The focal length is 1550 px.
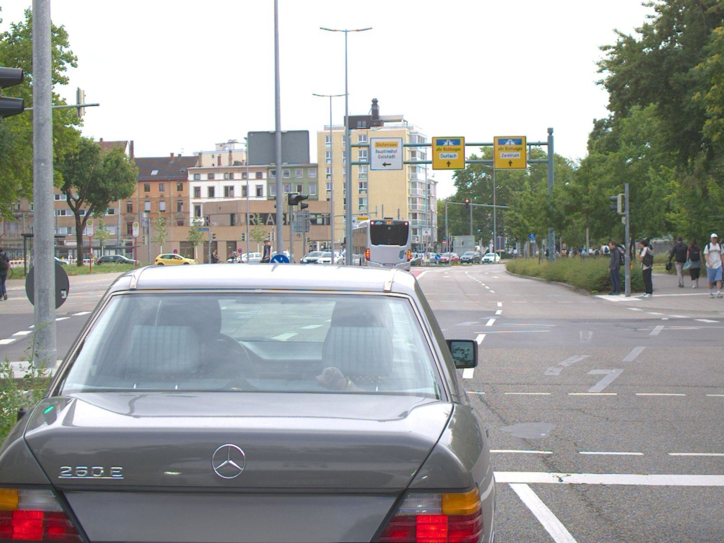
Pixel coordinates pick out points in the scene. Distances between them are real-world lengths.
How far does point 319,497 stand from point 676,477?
6.62m

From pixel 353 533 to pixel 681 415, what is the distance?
34.4 ft

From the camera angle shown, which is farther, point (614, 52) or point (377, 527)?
point (614, 52)

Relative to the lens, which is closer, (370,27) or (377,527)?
(377,527)

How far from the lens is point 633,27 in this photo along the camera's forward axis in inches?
2801

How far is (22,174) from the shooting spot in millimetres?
73016

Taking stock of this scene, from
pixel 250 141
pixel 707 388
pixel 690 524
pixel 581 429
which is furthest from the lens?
pixel 250 141

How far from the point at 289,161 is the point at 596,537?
3633 cm

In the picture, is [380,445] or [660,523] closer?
[380,445]

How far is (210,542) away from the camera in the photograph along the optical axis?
4.40 m

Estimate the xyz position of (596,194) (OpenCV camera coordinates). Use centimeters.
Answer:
(920, -302, 6103)

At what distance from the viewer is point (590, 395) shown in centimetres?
1637

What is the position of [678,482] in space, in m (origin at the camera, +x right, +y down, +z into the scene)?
(2.11, 1.40, 10.37)

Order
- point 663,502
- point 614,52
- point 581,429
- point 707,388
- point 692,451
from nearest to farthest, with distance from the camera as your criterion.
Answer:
point 663,502
point 692,451
point 581,429
point 707,388
point 614,52

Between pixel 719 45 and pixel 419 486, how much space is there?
61666 millimetres

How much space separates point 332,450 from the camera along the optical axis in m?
4.49

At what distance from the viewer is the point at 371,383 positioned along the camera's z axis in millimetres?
5413

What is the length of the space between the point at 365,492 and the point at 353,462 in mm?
92

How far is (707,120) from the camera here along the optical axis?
6599 centimetres

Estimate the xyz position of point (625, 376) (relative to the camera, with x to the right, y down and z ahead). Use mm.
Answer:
(3133, 1244, 18461)

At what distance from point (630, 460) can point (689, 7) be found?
216ft

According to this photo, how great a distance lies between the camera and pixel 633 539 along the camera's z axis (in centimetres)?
824

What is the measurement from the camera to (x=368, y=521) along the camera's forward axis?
14.7 ft
